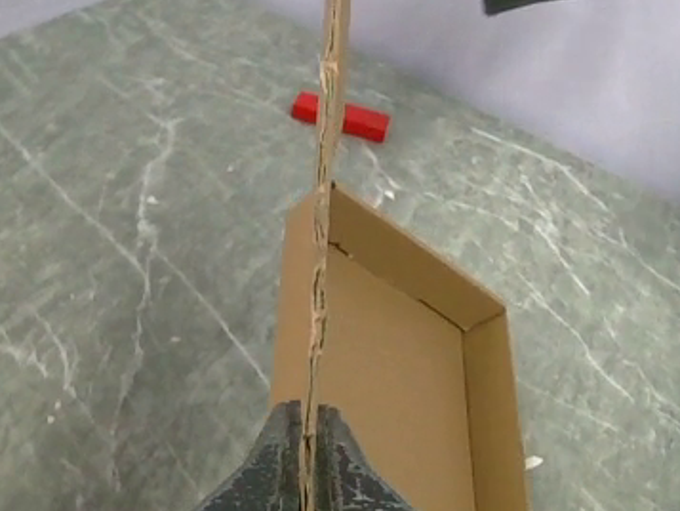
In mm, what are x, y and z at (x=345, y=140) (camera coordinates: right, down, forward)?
(5, -102, 684)

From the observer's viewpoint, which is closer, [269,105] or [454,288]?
[454,288]

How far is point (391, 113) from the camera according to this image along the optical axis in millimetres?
734

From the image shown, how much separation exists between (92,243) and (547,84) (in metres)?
0.49

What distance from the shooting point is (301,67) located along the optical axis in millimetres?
768

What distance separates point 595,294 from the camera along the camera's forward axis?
589mm

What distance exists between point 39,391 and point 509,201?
0.42 metres

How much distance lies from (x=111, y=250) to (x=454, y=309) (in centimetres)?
25.5

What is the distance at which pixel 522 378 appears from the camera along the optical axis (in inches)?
19.92

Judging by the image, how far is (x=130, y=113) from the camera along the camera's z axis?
2.130 feet

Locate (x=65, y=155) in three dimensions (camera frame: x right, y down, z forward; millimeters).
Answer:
(-216, -78, 590)

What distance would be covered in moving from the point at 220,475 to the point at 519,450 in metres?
0.16

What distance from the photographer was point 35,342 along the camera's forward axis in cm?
44.9

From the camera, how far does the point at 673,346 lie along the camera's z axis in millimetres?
563

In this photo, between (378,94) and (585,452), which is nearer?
(585,452)

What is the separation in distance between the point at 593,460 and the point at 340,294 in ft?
0.74

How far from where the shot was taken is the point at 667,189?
74.6 cm

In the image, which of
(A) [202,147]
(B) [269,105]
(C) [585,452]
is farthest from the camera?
(B) [269,105]

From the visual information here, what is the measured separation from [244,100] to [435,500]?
46.9 centimetres

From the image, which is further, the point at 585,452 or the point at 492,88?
the point at 492,88

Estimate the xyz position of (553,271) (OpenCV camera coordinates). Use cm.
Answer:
(17.0, 1.4, 60.2)

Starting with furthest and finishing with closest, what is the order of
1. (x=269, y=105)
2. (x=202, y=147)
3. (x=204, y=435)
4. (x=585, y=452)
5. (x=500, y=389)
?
(x=269, y=105) → (x=202, y=147) → (x=585, y=452) → (x=204, y=435) → (x=500, y=389)

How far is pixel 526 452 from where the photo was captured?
460 mm
